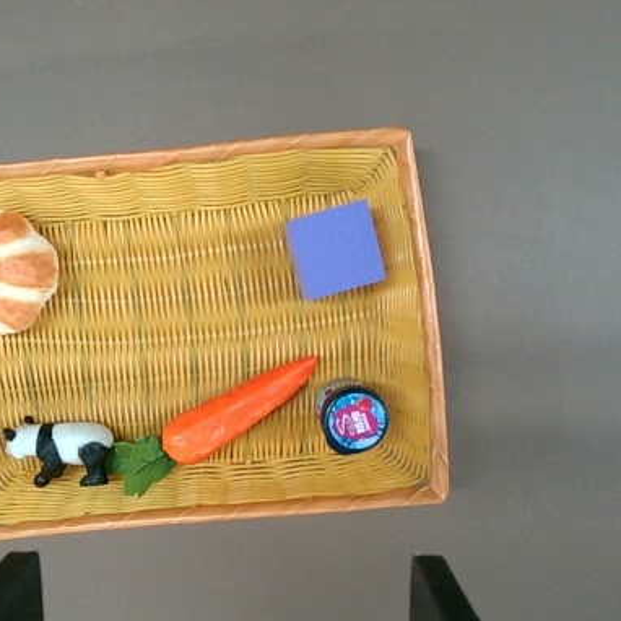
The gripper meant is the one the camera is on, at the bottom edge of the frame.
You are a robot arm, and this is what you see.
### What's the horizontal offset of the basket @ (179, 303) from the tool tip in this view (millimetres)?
Left: 62mm

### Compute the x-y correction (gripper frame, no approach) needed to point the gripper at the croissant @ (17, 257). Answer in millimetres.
Left: 179mm / up: 108mm

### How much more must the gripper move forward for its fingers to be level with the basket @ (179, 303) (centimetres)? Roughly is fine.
37cm

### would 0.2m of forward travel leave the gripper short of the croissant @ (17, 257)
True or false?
True

